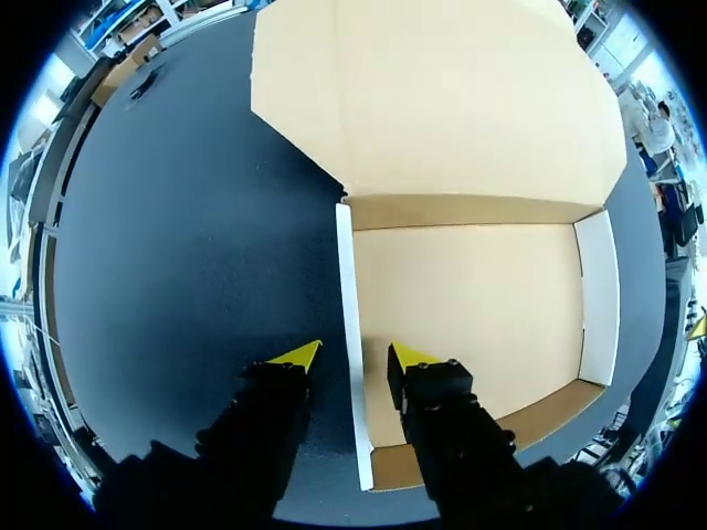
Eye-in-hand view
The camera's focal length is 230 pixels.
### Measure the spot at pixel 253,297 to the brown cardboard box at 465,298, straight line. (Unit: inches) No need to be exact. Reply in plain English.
The Euclidean distance from the spot at pixel 253,297 to the brown cardboard box at 465,298 measures 5 inches.

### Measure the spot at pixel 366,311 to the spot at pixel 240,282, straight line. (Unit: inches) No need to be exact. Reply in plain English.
The Euclidean distance from the spot at pixel 366,311 to the spot at pixel 240,282 measures 3 inches.

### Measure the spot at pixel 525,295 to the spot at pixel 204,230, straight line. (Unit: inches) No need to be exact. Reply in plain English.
The Euclidean distance from the spot at pixel 525,295 to the spot at pixel 204,230 measures 8 inches.

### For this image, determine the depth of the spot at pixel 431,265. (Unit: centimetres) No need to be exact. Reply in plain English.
The depth of the spot at pixel 431,265 is 12 centimetres.

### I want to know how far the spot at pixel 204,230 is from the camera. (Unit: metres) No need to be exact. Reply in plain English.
The spot at pixel 204,230 sits 0.13 metres from the camera.

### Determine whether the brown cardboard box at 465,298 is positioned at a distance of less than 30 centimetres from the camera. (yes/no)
yes

